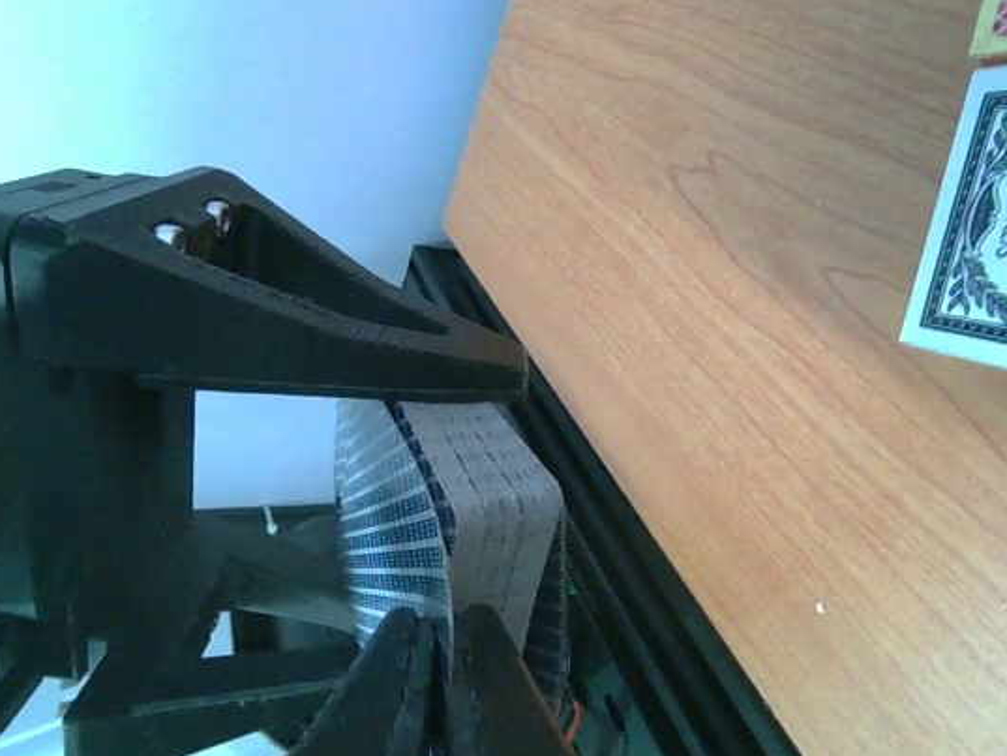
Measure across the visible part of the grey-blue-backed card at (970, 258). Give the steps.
Real size: about 6.2 cm
Opposite edges: (970, 85), (970, 359)
Apparent size = 359 - 85 = 274 px
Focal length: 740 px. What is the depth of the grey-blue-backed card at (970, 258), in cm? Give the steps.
Distance from the camera = focal length * real size / apparent size = 740 * 6.2 / 274 = 16.7 cm
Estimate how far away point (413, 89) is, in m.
0.48
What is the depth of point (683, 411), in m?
0.28
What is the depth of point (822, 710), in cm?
21.8
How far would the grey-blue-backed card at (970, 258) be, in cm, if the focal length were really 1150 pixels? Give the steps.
Distance from the camera = focal length * real size / apparent size = 1150 * 6.2 / 274 = 26.0 cm
